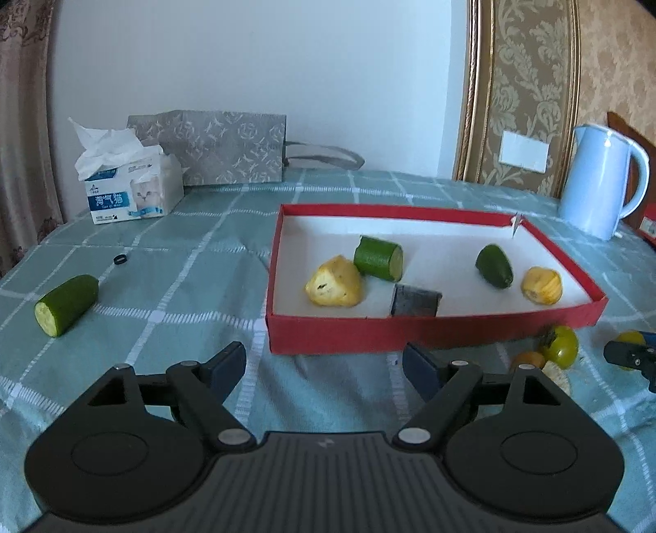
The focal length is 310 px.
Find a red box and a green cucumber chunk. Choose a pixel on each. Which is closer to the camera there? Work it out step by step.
Red box: pixel (292, 333), depth ≈ 18.0 cm
Green cucumber chunk: pixel (376, 258), depth ≈ 24.9 cm
Depths: 18.0 < 24.9
Closer to the camera: red box
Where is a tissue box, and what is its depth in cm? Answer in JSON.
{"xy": [144, 187], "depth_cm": 34.6}
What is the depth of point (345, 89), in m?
0.676
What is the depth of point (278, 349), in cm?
18.8
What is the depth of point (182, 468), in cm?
4.6
